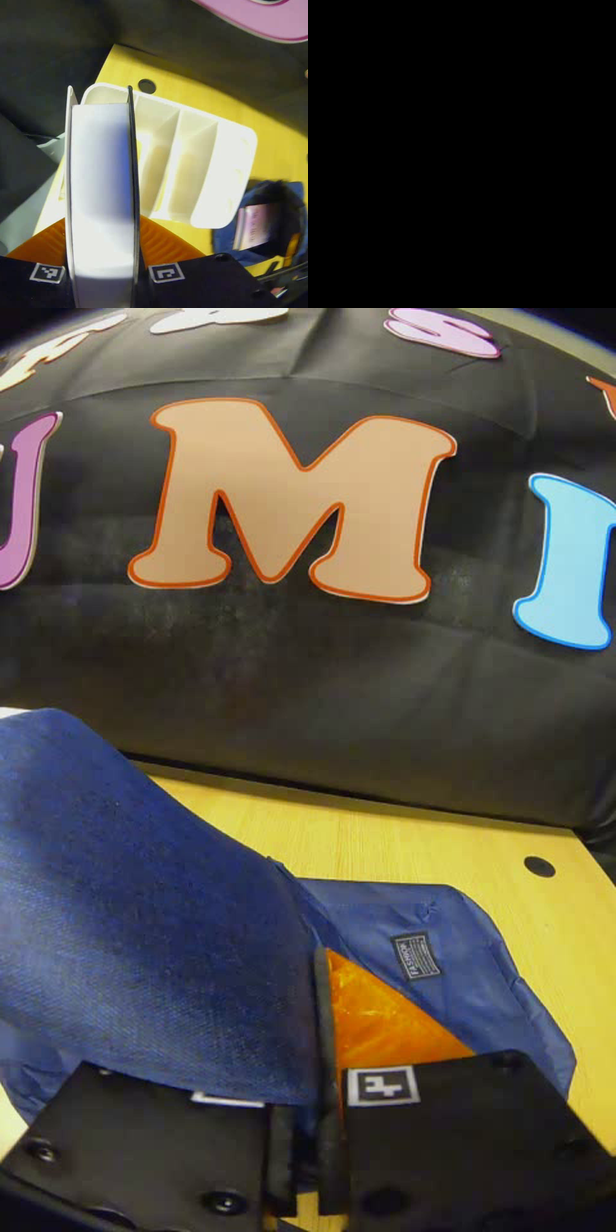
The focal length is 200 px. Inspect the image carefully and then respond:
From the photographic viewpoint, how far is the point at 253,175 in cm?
60.5

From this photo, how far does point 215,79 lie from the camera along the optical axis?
50.7 cm

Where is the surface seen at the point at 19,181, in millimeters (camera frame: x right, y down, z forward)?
(-581, 155, 704)

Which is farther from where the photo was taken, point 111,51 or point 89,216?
point 111,51

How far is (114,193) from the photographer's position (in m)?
0.107

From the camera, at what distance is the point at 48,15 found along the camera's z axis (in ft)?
0.808

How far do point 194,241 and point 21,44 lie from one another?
0.707m

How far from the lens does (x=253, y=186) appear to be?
0.600 metres

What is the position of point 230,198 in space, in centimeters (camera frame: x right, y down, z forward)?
(16.0, 10.4, 37.2)

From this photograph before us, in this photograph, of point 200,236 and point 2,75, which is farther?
point 200,236

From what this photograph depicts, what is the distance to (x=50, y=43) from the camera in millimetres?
330

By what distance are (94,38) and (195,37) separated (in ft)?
0.891

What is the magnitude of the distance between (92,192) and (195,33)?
380 mm

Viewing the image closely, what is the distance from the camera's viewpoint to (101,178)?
0.107 metres

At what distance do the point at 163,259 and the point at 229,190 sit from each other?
1.037 feet

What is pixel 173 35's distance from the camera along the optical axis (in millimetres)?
344

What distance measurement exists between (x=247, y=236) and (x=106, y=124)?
22.84 inches

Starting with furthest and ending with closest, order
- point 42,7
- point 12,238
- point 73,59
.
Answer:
point 12,238
point 73,59
point 42,7

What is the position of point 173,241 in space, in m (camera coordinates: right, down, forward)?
(0.015, 0.061, 0.110)

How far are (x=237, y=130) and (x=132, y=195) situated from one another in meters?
0.327

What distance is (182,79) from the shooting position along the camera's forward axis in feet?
1.835

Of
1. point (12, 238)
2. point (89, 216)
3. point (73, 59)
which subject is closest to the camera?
point (89, 216)
